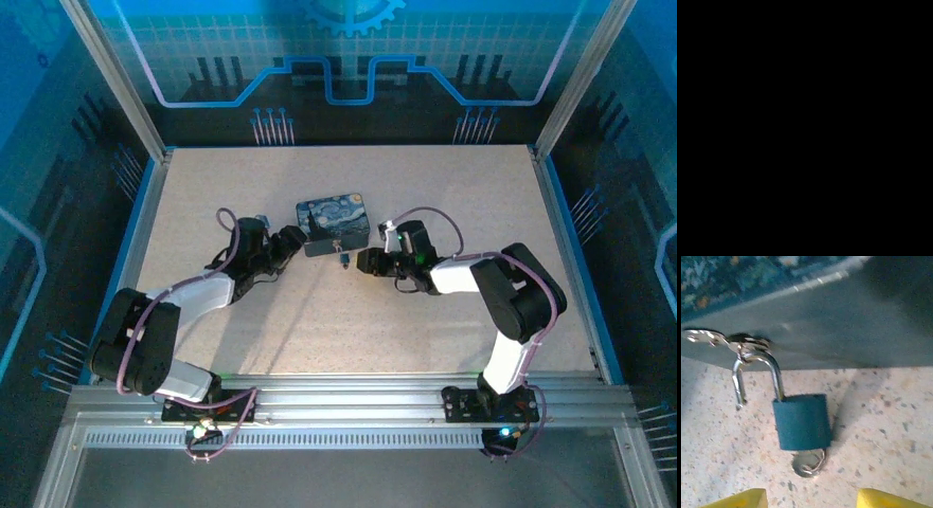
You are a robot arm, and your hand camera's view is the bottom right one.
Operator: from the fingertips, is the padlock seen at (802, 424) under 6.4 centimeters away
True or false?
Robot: True.
